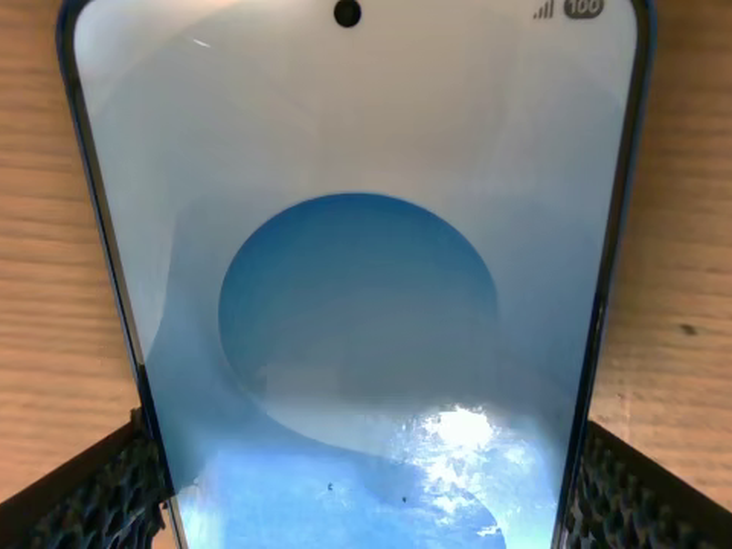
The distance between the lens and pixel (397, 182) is 71 millimeters.
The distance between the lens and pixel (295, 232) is 75 millimeters.
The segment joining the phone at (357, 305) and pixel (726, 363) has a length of 74 millimeters.
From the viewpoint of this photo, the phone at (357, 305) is 79 millimeters away.
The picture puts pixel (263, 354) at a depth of 83 millimeters.
